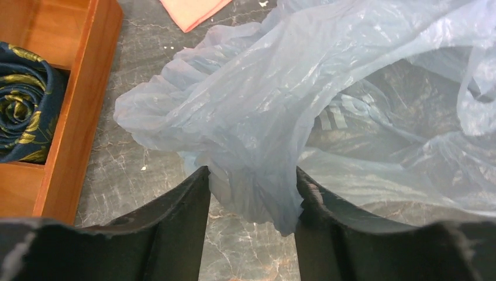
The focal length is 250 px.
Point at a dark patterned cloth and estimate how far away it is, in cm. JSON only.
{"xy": [31, 82], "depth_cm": 20.9}
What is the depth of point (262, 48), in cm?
14.3
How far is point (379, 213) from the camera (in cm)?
27.3
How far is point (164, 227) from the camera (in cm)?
7.6
